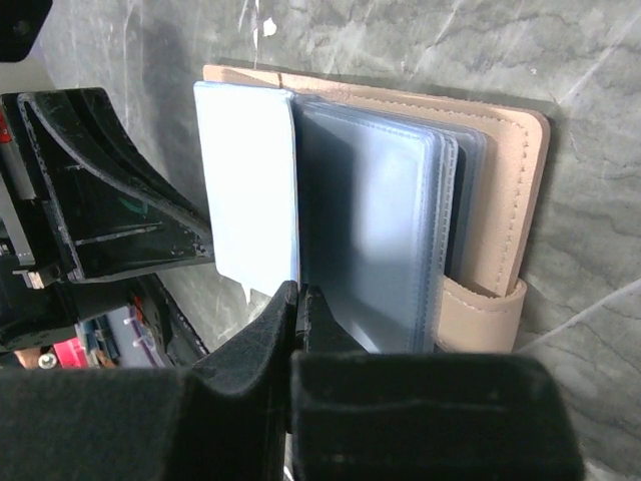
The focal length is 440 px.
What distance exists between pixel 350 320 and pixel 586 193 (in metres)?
0.08

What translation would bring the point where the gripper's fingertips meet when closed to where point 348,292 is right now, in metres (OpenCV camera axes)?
(0.015, 0.000, -0.001)

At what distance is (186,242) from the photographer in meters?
0.24

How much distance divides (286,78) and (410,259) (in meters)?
0.09

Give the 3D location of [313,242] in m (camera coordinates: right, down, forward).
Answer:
(-0.002, 0.001, 0.159)

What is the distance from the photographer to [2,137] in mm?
210

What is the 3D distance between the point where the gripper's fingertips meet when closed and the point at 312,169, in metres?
0.04

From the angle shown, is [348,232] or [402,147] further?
[348,232]

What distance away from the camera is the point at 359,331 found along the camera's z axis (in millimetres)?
148

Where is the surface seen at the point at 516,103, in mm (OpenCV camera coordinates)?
(45, -31, 98)

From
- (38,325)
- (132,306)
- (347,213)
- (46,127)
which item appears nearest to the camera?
(347,213)

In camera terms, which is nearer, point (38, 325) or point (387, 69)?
point (387, 69)

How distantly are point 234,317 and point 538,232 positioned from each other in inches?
8.38

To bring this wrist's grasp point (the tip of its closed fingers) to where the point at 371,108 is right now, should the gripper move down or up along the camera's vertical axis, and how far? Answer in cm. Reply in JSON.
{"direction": "up", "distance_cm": 5.8}

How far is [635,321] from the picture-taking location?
0.302 feet

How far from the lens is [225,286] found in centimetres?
27.7

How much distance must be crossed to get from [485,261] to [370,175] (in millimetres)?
38

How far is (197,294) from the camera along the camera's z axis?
0.33 m

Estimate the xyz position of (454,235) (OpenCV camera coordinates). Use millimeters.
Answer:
(35, -1, 114)

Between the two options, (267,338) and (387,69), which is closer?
(267,338)

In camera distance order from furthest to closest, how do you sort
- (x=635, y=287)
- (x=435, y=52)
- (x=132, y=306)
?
(x=132, y=306) > (x=435, y=52) > (x=635, y=287)

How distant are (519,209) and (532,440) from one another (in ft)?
0.27

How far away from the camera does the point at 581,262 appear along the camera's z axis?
98mm

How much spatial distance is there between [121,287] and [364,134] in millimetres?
408

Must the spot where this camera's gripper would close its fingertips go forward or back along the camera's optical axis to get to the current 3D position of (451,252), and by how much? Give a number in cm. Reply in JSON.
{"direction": "back", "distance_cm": 3.3}

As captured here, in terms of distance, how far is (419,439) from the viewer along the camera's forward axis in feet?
0.10

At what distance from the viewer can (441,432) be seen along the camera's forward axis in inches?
1.18
